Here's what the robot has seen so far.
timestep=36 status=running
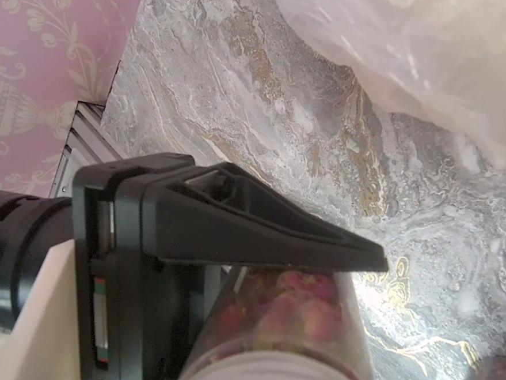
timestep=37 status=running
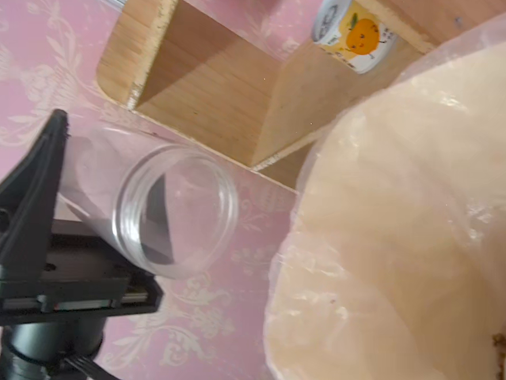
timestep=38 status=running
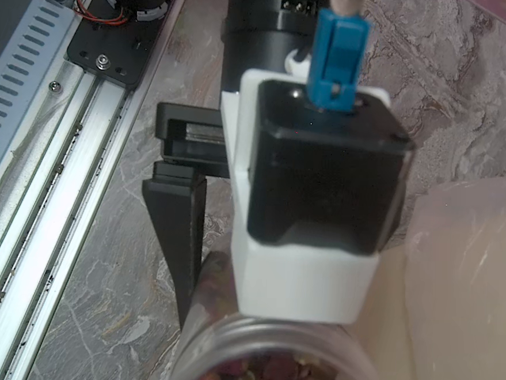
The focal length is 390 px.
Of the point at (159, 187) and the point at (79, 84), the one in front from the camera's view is the point at (159, 187).
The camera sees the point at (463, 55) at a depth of 0.56m.
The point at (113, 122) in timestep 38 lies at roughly 0.40m from the camera.
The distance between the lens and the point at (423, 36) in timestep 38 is 0.54m.
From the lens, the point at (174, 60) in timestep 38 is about 0.43m away.
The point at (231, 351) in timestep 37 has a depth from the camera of 0.76m.
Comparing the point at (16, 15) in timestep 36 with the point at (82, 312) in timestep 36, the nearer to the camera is the point at (82, 312) in timestep 36.
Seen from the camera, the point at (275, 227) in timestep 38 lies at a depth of 0.08m.
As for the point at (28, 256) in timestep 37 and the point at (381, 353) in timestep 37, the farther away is the point at (381, 353) in timestep 37.
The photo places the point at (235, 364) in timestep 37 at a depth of 0.76m.
